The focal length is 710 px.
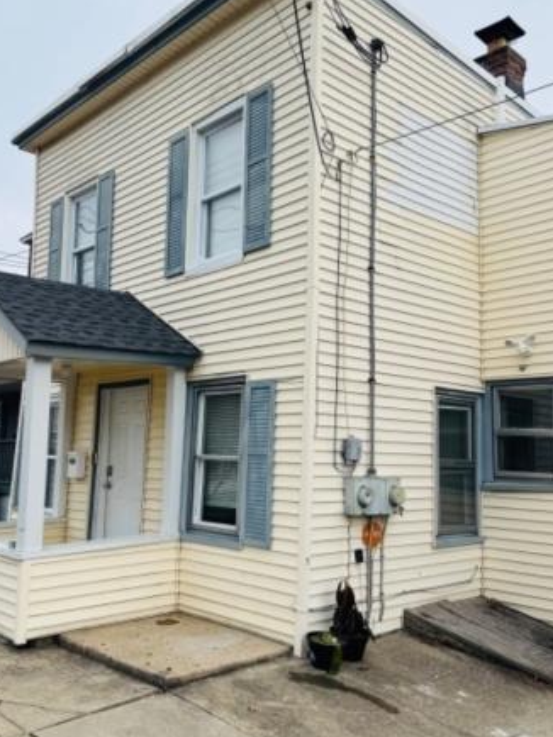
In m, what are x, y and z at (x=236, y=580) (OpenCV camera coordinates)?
(-0.36, 1.92, 6.38)

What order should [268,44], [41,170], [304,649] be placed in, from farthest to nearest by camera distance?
[41,170]
[268,44]
[304,649]

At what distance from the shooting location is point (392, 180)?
7.12 metres

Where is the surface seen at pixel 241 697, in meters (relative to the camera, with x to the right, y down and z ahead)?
(-0.24, 2.28, 4.89)

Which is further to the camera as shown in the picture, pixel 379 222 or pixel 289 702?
pixel 379 222

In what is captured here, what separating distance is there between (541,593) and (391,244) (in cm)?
375

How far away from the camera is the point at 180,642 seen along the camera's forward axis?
19.0 feet

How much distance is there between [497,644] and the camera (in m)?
6.23

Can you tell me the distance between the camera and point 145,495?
7622mm

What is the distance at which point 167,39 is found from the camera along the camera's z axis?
25.2ft

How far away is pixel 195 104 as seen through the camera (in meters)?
7.64

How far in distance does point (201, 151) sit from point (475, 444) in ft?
14.3

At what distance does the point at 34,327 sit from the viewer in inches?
239

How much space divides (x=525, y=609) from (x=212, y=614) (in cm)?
315

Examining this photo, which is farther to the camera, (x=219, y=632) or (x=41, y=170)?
(x=41, y=170)

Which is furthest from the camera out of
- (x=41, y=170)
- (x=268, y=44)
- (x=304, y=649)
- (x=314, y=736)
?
(x=41, y=170)

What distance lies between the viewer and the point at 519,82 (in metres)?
9.49

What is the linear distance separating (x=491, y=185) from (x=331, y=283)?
298 centimetres

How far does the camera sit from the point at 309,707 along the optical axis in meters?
4.79

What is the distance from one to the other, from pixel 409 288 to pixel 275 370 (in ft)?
5.74

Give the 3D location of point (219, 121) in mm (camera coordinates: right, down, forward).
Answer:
(-603, -2617, 7425)

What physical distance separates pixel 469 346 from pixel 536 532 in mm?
2040
